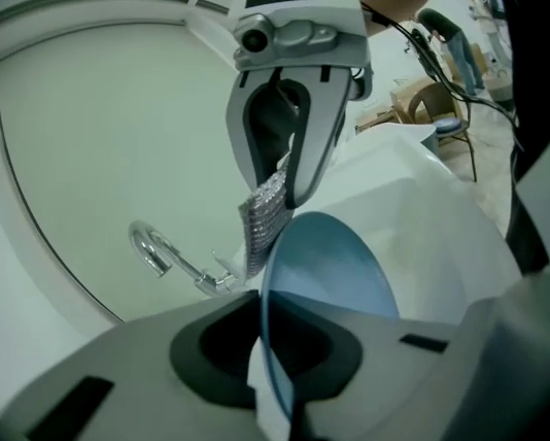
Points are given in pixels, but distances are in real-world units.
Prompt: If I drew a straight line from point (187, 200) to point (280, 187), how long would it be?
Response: 50.3 centimeters

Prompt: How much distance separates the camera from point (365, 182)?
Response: 38.0 centimeters

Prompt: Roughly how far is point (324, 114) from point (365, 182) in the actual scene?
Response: 36.2 centimeters

